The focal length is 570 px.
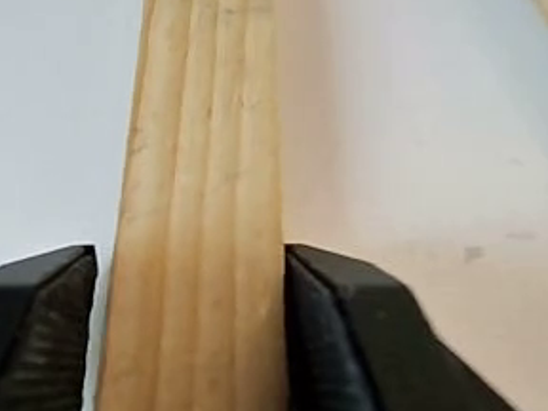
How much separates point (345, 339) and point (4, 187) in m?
0.081

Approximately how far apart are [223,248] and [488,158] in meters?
0.061

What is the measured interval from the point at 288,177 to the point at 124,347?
0.171ft

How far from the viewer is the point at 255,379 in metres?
0.079

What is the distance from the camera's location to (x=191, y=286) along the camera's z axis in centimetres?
8.6

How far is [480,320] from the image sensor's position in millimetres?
104

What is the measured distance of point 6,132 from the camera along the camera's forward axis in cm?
11.9

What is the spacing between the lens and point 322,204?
0.381ft

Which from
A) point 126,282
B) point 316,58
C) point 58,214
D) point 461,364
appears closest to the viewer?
point 461,364

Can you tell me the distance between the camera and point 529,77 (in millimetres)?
134

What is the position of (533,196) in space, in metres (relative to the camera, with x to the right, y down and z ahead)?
(0.048, -0.001, 0.117)

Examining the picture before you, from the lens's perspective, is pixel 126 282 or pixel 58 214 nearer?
pixel 126 282

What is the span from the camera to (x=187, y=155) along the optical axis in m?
0.101

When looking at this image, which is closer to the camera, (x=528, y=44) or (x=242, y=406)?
(x=242, y=406)

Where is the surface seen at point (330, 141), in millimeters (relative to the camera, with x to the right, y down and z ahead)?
(11, -13, 124)

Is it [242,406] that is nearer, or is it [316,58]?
[242,406]

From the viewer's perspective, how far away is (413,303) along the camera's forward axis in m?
0.075

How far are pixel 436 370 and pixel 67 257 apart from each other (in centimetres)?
5.3

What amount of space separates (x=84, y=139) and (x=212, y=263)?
51 millimetres

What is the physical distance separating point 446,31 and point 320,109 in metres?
0.037

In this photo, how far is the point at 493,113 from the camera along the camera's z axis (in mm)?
128

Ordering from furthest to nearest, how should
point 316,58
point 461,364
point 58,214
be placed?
point 316,58 → point 58,214 → point 461,364

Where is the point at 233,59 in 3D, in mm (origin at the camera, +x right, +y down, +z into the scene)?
(-8, -28, 113)
